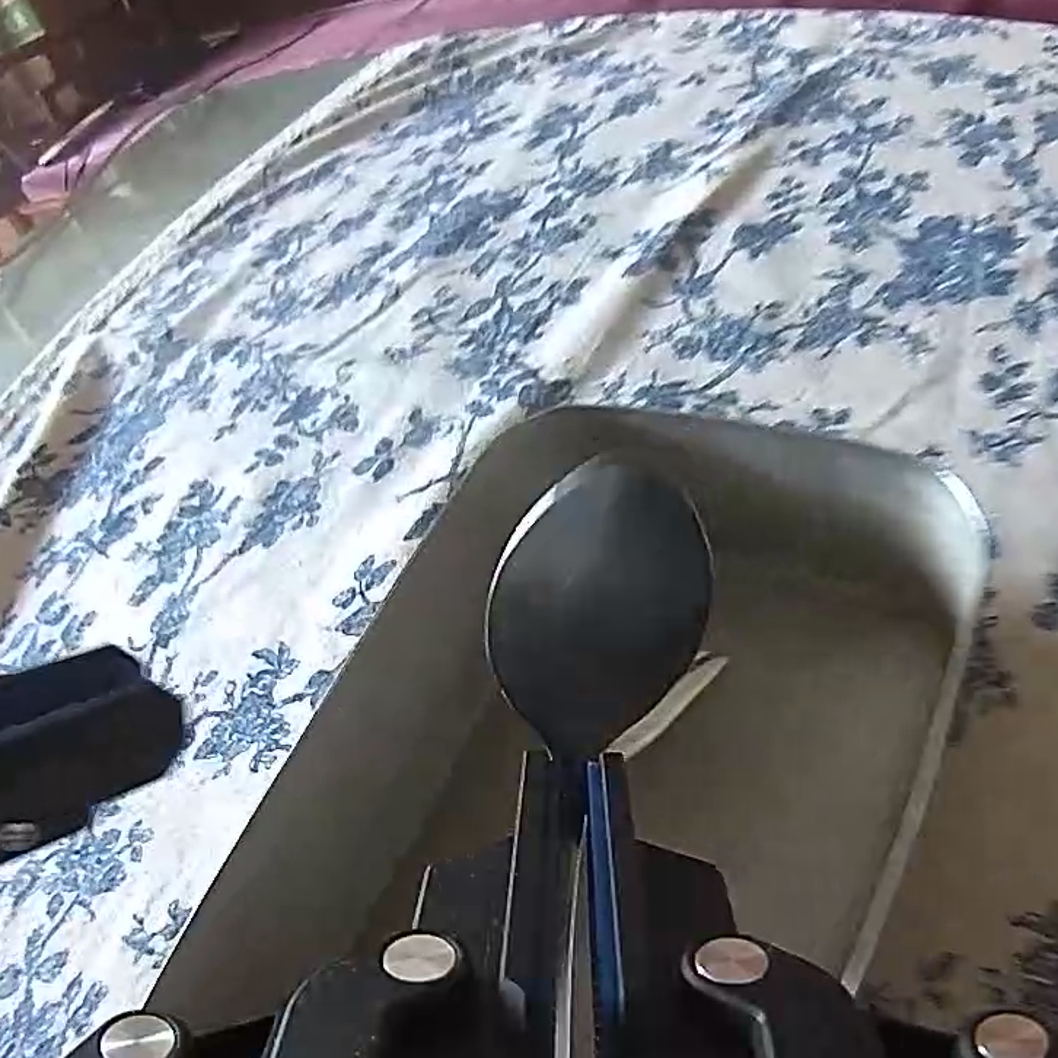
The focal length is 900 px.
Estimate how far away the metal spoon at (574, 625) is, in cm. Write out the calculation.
Actual size: about 3.9 cm
Endpoints: (505, 695), (693, 508)
Size in pixels = sqrt((693 - 505)^2 + (695 - 508)^2) = 265 px
Depth = focal length * actual size / size in pixels = 900 * 3.9 / 265 = 13.2 cm
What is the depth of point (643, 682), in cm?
13.1
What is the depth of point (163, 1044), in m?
0.064
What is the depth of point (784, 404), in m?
0.281
